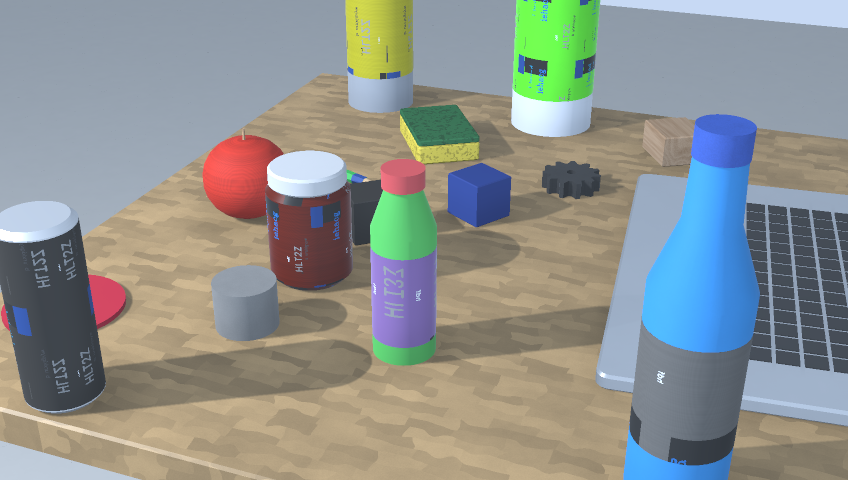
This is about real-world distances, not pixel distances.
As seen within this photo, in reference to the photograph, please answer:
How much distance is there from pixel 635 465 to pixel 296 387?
0.24m

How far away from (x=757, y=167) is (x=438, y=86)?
3.16 m

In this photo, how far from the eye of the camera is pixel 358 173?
104.0 centimetres

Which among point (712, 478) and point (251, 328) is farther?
point (251, 328)

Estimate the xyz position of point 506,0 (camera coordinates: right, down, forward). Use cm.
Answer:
(42.3, -122.9, 535.4)

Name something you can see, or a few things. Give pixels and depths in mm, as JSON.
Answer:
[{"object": "block", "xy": [669, 140], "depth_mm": 1043}]

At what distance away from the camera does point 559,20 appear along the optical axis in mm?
1070

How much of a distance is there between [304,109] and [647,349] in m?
0.71

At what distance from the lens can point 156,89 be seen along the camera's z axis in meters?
4.11

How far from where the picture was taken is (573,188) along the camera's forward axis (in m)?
0.99

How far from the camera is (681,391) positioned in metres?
0.56

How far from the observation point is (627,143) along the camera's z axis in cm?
111.3

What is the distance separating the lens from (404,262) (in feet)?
2.30

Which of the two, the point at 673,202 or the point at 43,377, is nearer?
the point at 43,377

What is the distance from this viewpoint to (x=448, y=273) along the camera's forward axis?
0.86 metres

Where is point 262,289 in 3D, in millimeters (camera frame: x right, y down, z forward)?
(-118, 36, 760)

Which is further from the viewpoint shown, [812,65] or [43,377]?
[812,65]

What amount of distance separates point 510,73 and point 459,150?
3315mm
